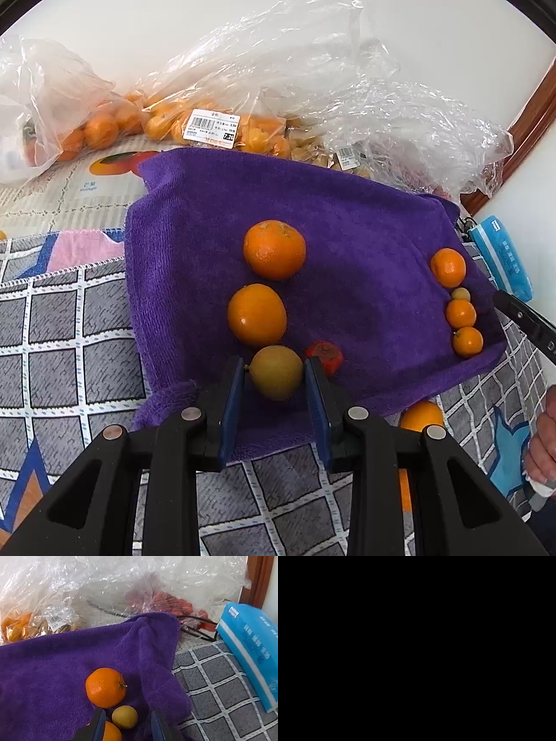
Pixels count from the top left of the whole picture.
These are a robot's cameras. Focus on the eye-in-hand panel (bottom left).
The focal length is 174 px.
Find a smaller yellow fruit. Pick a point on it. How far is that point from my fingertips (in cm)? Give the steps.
Where the fingertips would meet: at (129, 717), depth ≈ 12.9 cm
Smaller yellow fruit: at (124, 716), depth ≈ 15.9 cm
Ahead = object depth - fingertip depth = 15.9 - 12.9 = 3.0 cm
Right of the fingertips ≈ -0.5 cm
Down from the fingertips ≈ 0.7 cm
Straight-line distance = √(ahead² + right² + down²) = √(3.0² + (-0.5)² + 0.7²) = 3.1 cm
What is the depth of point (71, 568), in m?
0.22
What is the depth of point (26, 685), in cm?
21.6
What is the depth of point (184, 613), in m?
0.27
